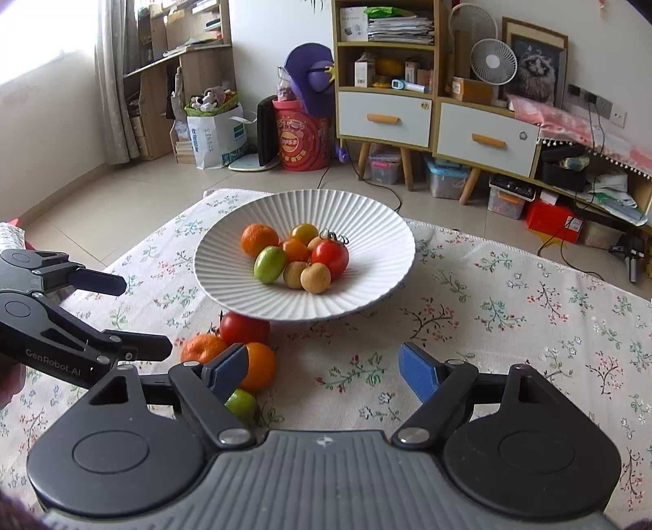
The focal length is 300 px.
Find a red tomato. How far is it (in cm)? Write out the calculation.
Position in the image: (236, 328)
Edge pixels: (219, 326), (267, 338)
Size in the image = √((267 − 219)² + (338 − 326)²) = 49 px
Physical size ≈ 3.8 cm
Distance = focal length × physical size / size in the image = 300 × 3.8 / 49 = 23.3 cm
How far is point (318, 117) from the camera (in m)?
1.154
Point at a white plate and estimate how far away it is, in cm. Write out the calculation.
Position in the image: (381, 247)
Edge pixels: (193, 267), (414, 243)
Size in the image = √((414 − 193)² + (267 − 243)²) = 222 px
Physical size ≈ 19.9 cm
Distance = focal length × physical size / size in the image = 300 × 19.9 / 222 = 26.9 cm
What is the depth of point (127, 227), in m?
1.076
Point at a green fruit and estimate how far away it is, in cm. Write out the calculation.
Position in the image: (270, 262)
Edge pixels: (261, 281), (278, 247)
Size in the image = √((278 − 261)² + (281 − 247)²) = 38 px
Physical size ≈ 3.4 cm
Distance = focal length × physical size / size in the image = 300 × 3.4 / 38 = 26.8 cm
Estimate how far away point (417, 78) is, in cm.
92.4
